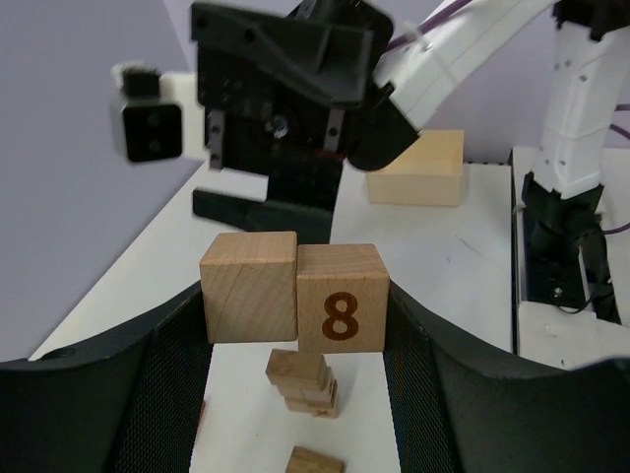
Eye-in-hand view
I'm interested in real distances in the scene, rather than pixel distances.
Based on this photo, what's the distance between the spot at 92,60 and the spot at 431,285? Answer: 0.688 metres
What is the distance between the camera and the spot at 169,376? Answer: 0.099 metres
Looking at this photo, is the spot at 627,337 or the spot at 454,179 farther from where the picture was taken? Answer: The spot at 454,179
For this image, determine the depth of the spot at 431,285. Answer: 0.587 metres
